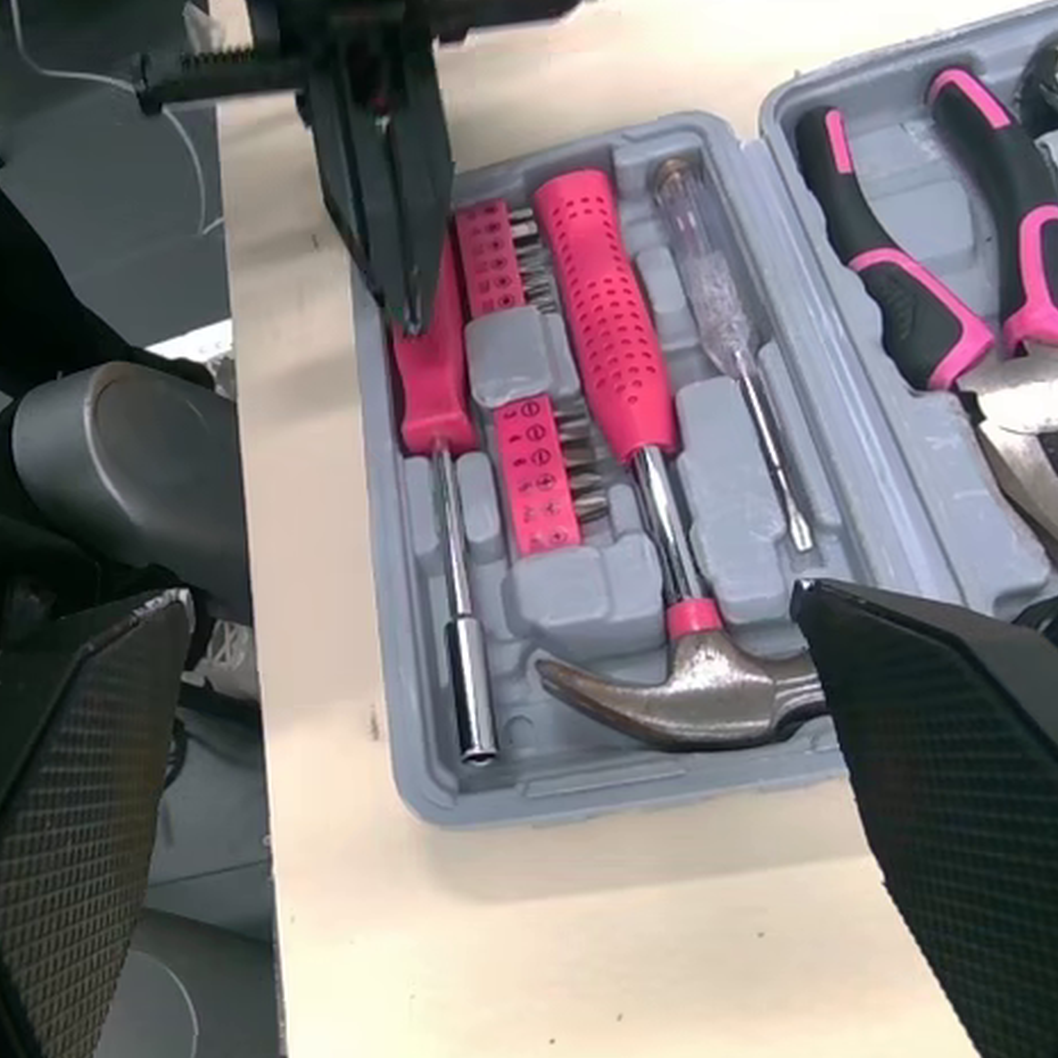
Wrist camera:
Report the depth value at the pink perforated handle seen at (613, 331).
I'd estimate 24.0 cm.
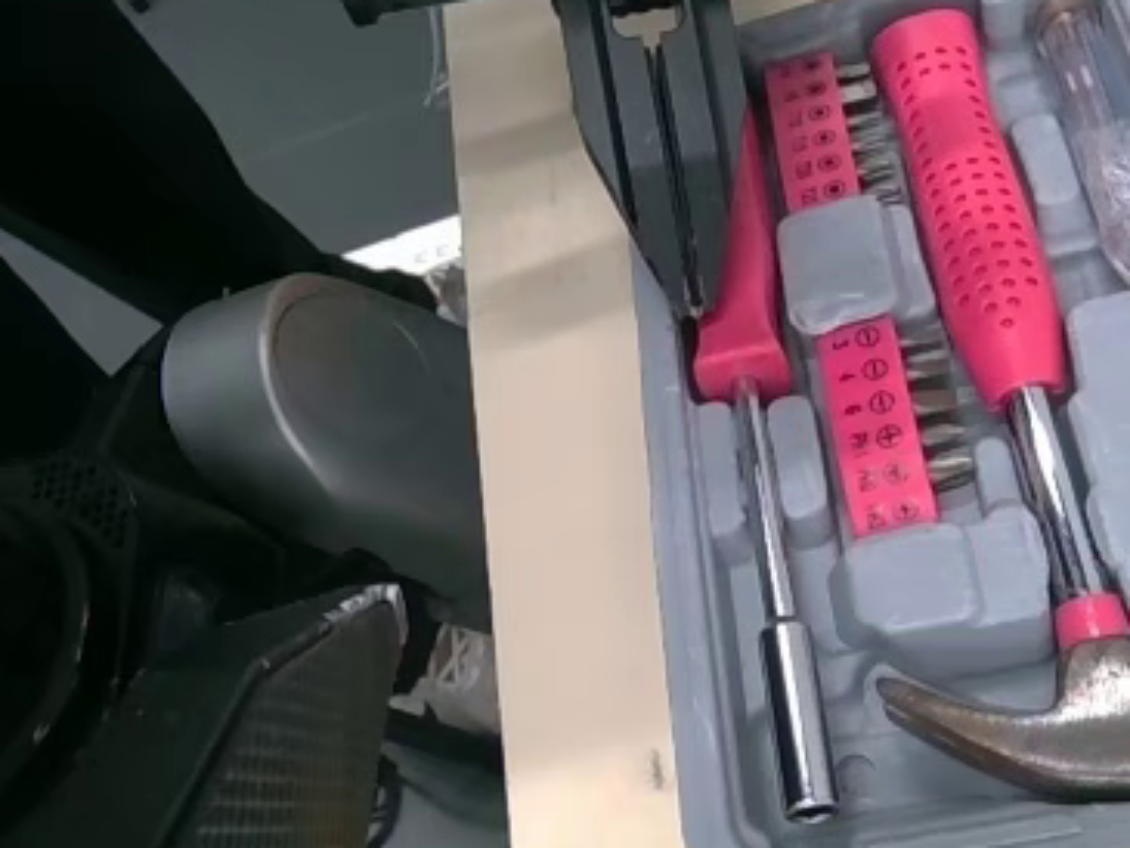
Report the depth value at the pink perforated handle seen at (976, 218).
I'd estimate 24.1 cm.
